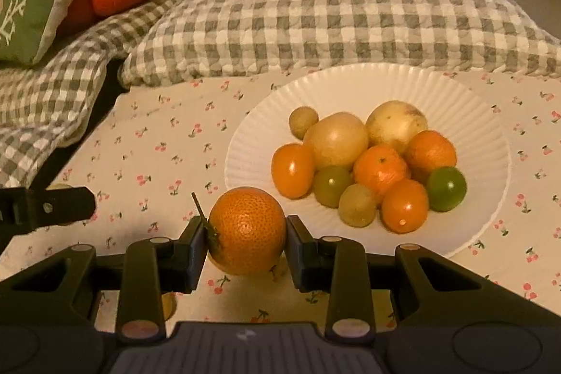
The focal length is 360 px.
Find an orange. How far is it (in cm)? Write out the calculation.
Location: (246, 228)
Edges: (246, 187), (246, 275)
Apparent span = 275 − 187 = 88 px
Actual span ≈ 3.3 cm
Depth = focal length × actual span / apparent span = 360 × 3.3 / 88 = 13.5 cm
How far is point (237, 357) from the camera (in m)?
0.050
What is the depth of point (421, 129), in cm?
23.8
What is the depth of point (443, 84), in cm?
26.7
